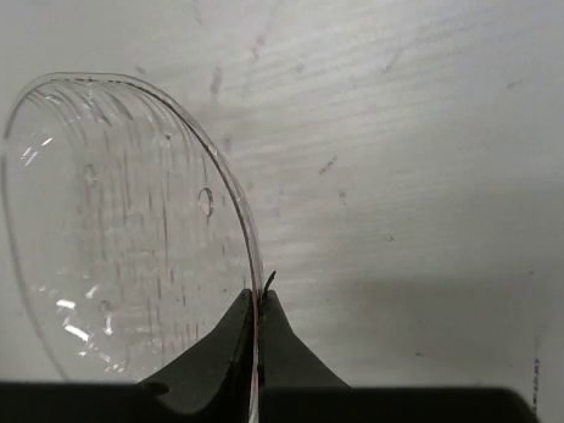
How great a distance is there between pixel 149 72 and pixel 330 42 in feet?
0.272

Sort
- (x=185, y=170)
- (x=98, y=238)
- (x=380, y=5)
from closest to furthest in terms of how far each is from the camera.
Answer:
(x=380, y=5) < (x=185, y=170) < (x=98, y=238)

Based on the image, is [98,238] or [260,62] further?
[98,238]

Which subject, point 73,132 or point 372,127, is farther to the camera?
point 73,132

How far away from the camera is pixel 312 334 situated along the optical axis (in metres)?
0.216

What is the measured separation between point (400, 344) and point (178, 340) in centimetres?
10.5

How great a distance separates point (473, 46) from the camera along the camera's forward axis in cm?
17.8

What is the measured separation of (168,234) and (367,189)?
0.092m

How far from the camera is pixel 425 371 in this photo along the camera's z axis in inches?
8.01

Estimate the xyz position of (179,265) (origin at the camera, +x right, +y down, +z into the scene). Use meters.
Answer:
(-0.047, 0.025, 0.220)

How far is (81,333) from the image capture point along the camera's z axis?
251 millimetres

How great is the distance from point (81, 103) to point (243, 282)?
0.113m

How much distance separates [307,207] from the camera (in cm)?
20.7

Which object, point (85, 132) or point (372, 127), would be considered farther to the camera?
point (85, 132)

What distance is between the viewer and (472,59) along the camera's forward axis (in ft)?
0.587

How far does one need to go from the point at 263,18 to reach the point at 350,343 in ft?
0.469

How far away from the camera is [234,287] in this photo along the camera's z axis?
0.214 metres

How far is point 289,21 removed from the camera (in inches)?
7.72

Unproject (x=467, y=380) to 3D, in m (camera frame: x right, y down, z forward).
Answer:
(0.079, 0.072, 0.199)

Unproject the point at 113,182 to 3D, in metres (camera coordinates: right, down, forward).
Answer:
(-0.079, -0.013, 0.224)

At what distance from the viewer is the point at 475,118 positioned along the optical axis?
181 millimetres

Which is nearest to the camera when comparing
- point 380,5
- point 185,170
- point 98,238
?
point 380,5

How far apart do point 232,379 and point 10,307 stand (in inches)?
9.61
